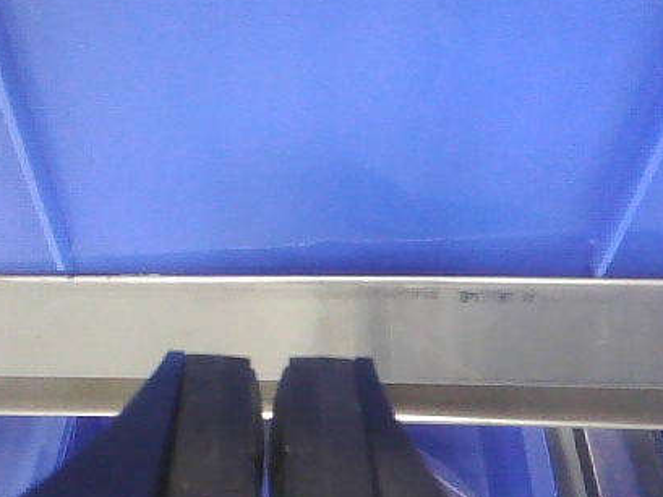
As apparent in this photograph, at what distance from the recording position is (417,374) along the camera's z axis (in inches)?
12.73

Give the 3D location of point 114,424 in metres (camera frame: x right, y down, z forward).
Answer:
(-0.026, 0.021, 0.095)

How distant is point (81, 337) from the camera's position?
0.986ft

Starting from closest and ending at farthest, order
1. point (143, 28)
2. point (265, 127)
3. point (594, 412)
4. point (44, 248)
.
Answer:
1. point (143, 28)
2. point (265, 127)
3. point (44, 248)
4. point (594, 412)

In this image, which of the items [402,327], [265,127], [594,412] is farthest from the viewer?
[594,412]

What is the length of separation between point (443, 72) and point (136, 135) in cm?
9.2

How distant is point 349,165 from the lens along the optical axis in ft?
0.83

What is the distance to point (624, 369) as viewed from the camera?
33.1 cm

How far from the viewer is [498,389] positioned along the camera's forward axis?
33.9 centimetres

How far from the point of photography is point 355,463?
9.0 cm

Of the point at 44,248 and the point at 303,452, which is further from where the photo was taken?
the point at 44,248

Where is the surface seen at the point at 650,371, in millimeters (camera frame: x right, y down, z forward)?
(124, 48, 333)

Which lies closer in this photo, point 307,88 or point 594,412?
point 307,88

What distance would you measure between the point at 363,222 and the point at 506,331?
77 mm

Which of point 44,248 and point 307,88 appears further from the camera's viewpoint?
point 44,248

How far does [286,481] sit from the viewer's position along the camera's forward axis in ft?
0.28

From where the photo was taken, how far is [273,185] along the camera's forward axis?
0.26m

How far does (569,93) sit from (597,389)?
0.504ft

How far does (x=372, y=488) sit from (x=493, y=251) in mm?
206

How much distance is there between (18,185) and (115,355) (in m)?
0.09

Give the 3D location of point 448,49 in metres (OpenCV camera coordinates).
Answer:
(0.032, -0.055, 0.224)

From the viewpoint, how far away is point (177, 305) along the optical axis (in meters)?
0.29

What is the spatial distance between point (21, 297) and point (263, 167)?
0.348 feet
